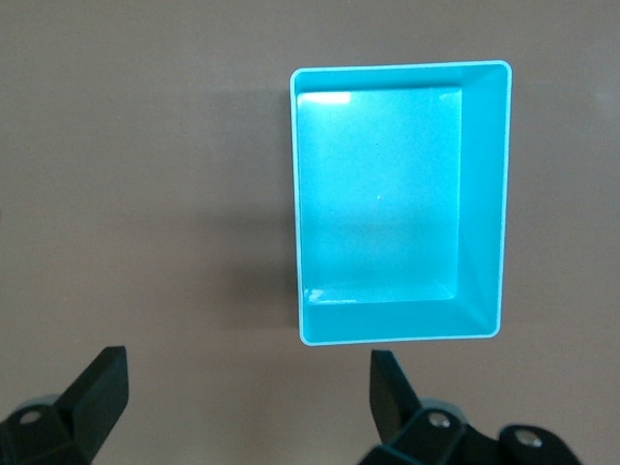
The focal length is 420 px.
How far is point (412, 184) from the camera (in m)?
0.561
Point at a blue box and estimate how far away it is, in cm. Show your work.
Pixel: (399, 146)
Edges: (296, 207), (505, 198)
Apparent span = √((505 − 296)² + (207 − 198)²) = 209 px
Actual span ≈ 25.4 cm
Distance = focal length × actual span / apparent span = 420 × 25.4 / 209 = 51.0 cm
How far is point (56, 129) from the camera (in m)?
0.553
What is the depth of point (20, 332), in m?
0.597
